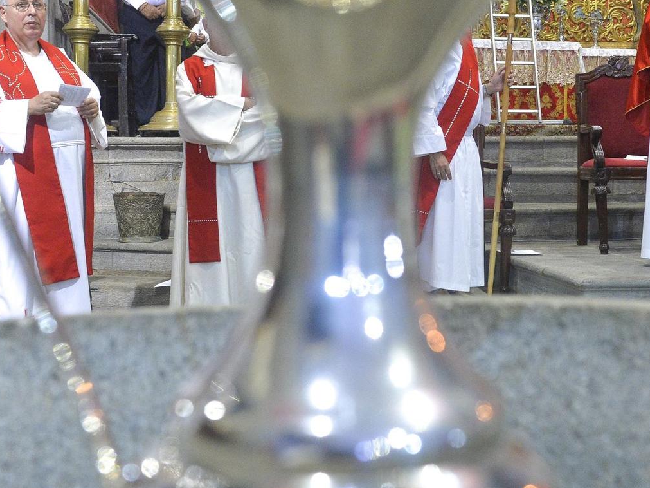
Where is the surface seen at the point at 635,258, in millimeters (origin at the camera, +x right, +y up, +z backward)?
(1662, -81, -5656)

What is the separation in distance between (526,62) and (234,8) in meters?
7.87

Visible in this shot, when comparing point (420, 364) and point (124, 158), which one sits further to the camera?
point (124, 158)

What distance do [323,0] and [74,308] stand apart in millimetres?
4081

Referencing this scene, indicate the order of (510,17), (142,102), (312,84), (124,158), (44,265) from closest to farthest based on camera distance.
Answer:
(312,84) < (510,17) < (44,265) < (124,158) < (142,102)

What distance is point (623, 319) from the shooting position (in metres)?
0.50

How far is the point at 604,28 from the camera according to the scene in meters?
10.1

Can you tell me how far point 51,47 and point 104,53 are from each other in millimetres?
3021

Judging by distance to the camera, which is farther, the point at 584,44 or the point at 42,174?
the point at 584,44

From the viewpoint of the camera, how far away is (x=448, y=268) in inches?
204

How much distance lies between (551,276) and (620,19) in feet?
19.1

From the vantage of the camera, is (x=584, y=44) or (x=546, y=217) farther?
(x=584, y=44)

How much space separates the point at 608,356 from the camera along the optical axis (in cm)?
50

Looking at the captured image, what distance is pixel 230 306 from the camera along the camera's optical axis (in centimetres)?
56

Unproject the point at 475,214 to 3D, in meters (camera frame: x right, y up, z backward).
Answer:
(0.74, 0.14, -5.30)

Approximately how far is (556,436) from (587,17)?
996cm

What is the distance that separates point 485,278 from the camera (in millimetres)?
5427

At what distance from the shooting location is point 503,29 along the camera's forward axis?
8.90 m

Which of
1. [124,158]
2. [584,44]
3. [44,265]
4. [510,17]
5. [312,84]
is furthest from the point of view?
[584,44]

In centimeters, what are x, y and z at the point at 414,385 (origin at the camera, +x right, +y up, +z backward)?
(3, -4, -33)

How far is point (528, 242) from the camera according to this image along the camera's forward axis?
6.52 meters

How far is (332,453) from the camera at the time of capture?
12.5 inches

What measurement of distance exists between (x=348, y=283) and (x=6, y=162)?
13.5 feet
